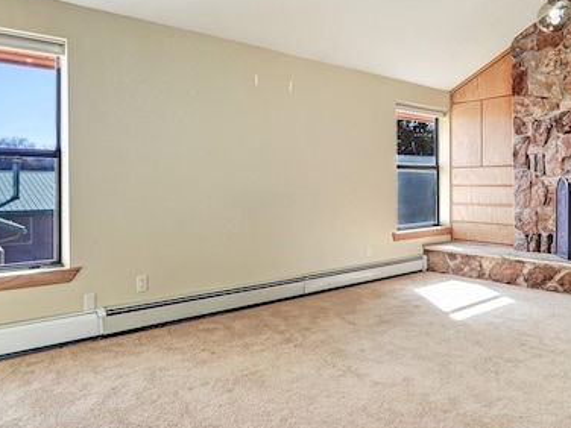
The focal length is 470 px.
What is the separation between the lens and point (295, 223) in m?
4.49

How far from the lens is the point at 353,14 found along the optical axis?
13.2ft

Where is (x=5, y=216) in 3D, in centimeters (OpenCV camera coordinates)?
(-183, 1, 315)

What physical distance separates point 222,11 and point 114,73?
94cm

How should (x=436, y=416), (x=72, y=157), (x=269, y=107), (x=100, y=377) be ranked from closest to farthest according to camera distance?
(x=436, y=416) → (x=100, y=377) → (x=72, y=157) → (x=269, y=107)

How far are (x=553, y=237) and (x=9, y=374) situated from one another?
5.01 m

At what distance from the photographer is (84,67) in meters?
3.24

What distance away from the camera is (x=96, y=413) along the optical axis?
7.49ft

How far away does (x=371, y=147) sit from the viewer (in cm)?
516

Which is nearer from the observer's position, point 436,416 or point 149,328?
point 436,416

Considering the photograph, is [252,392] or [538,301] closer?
[252,392]

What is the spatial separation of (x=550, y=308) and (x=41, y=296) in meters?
3.93

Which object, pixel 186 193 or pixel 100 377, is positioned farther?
pixel 186 193

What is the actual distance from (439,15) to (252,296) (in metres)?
3.11

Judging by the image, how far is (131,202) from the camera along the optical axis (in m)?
3.49

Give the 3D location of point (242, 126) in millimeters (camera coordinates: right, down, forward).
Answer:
(-372, -759, 4071)

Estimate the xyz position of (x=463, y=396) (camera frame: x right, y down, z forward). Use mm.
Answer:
(892, 909, 2395)

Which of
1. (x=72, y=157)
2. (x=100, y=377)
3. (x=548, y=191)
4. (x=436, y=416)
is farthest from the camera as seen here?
(x=548, y=191)

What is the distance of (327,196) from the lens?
476 cm

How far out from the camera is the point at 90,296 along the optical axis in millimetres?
3321

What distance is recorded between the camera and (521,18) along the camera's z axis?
4822 millimetres

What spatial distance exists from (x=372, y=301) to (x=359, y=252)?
2.81ft

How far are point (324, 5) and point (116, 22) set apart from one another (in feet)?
5.33
